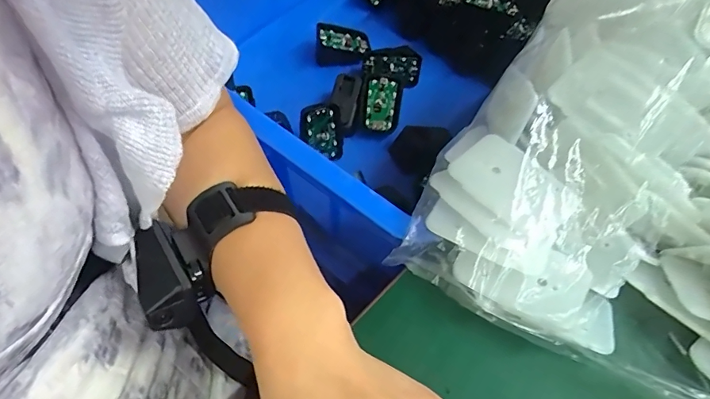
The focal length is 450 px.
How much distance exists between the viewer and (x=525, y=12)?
53.2 cm

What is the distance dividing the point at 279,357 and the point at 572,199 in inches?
7.15

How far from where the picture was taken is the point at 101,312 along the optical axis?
277 mm

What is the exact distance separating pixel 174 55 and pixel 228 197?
0.276 feet

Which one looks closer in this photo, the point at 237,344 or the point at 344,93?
the point at 237,344

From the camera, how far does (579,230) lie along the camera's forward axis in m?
0.262

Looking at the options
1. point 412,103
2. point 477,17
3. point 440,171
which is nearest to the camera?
point 440,171

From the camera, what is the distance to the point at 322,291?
0.239 m

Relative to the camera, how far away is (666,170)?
251 mm

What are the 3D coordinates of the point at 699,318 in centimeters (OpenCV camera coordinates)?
(18.2, 6.3, 25.7)

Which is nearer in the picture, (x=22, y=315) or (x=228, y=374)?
(x=22, y=315)

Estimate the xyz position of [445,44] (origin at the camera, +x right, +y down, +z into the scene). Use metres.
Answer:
(0.106, -0.183, 0.552)

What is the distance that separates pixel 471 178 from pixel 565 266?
70 mm

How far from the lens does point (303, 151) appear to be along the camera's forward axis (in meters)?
0.327

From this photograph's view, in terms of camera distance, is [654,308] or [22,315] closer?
[22,315]

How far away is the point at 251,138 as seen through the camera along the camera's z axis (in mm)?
308

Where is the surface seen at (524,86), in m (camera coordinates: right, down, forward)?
(0.104, -0.070, 0.293)

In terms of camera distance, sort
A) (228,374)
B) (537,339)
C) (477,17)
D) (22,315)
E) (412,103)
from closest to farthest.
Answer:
(22,315)
(537,339)
(228,374)
(477,17)
(412,103)

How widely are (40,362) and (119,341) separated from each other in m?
0.047

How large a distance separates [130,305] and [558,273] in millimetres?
269

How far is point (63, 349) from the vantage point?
0.828 ft

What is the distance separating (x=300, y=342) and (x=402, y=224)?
0.365 feet

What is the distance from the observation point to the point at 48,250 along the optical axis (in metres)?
0.182
